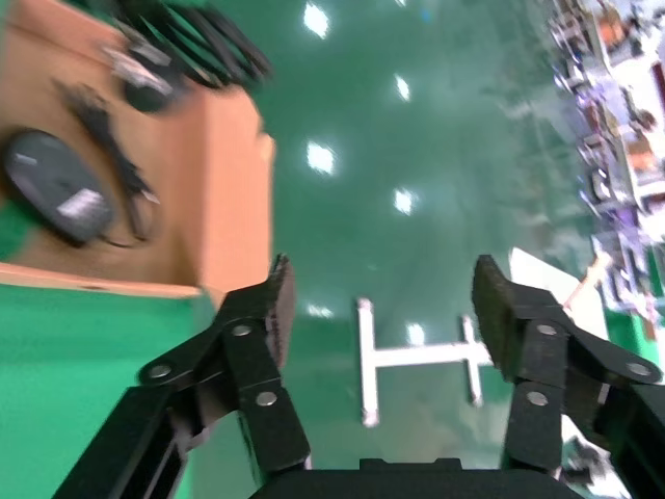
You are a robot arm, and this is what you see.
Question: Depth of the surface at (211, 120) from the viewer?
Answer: 19 in

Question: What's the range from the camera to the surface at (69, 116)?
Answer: 16 in

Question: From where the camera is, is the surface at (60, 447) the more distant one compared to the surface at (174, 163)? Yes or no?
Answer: No

